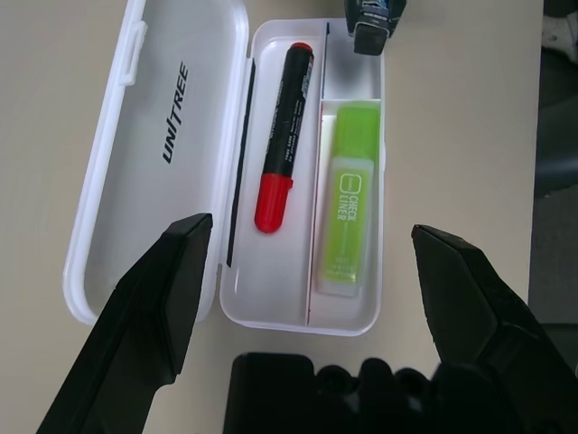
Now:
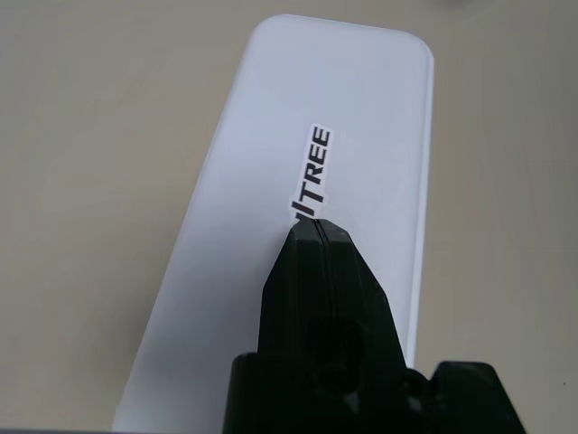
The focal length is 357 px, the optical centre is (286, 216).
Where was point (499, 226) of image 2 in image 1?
[447, 132]
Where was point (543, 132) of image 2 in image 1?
[476, 52]
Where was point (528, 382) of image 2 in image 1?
[475, 231]
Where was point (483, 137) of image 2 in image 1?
[430, 68]
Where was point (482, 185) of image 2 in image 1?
[432, 105]
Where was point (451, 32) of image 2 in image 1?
out of view
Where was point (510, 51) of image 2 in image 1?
out of view
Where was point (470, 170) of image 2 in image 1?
[422, 96]
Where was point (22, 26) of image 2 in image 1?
[85, 71]
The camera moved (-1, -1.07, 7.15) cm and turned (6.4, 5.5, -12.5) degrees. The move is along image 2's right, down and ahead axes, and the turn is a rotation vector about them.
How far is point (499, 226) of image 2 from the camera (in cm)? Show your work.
In image 1: (447, 132)
Lens distortion: small
Without the rotation = (447, 132) rotated by (-6.4, -5.5, 12.5) degrees = (415, 206)
Parallax in x = 415 − 499 = -84 px
Pixels from centre = 415 − 286 = 129 px
Depth = (focal length × move right − pixels from centre × move ahead) ÷ parallax = (357 × (-1) − 129 × 7.15) ÷ (-84) = (-357 − 922.35) ÷ (-84) = -1279.35 ÷ (-84) = 15.2 cm
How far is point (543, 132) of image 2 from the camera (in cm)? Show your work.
In image 1: (476, 52)
Lens distortion: small
Without the rotation = (476, 52) rotated by (-6.4, -5.5, 12.5) degrees = (452, 141)
Parallax in x = 452 − 543 = -91 px
Pixels from centre = 452 − 286 = 166 px
Depth = (focal length × move right − pixels from centre × move ahead) ÷ parallax = (357 × (-1) − 166 × 7.15) ÷ (-91) = (-357 − 1186.9) ÷ (-91) = -1543.9 ÷ (-91) = 17.0 cm
